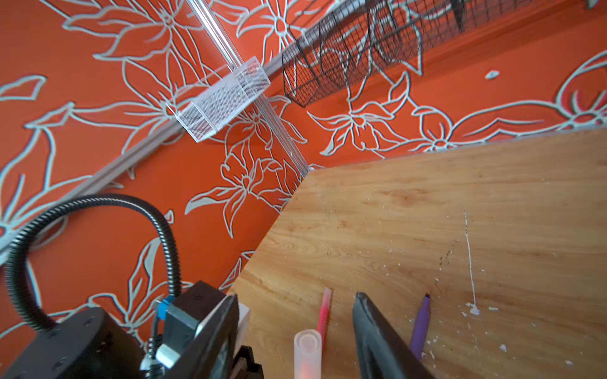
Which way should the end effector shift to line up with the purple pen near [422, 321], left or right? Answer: Should be right.
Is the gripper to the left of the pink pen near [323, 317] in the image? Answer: Yes
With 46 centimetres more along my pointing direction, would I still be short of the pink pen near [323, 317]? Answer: No
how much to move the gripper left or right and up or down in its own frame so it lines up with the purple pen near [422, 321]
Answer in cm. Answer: It's 18.2 centimetres to the right and 21.9 centimetres down in the gripper's frame.
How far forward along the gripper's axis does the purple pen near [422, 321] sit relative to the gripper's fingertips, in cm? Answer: 13.4 centimetres from the fingertips.
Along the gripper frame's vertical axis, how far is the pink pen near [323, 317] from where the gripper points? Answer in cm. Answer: The TCP, moving up or down in the gripper's frame to center on the pink pen near [323, 317], needs to go 29.8 centimetres down.
